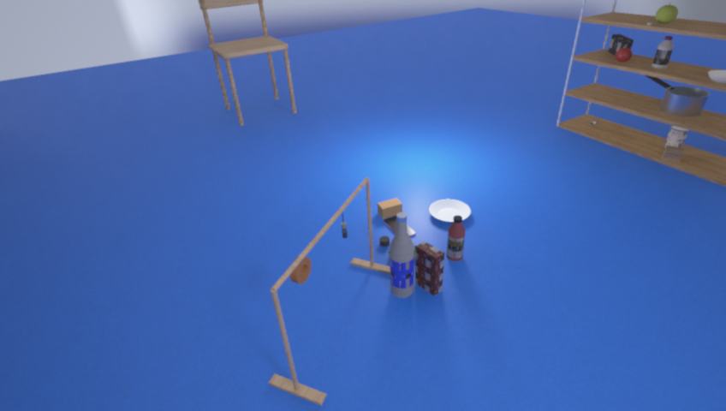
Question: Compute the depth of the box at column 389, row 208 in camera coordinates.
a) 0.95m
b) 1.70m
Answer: b)

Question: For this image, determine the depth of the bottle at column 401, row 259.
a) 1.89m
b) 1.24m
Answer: b)

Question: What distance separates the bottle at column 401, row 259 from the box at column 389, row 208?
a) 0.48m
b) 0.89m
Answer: a)

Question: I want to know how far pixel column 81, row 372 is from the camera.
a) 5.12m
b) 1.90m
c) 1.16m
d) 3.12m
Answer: c)

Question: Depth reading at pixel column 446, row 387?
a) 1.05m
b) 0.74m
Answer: a)

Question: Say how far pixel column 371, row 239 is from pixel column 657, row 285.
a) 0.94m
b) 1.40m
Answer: a)

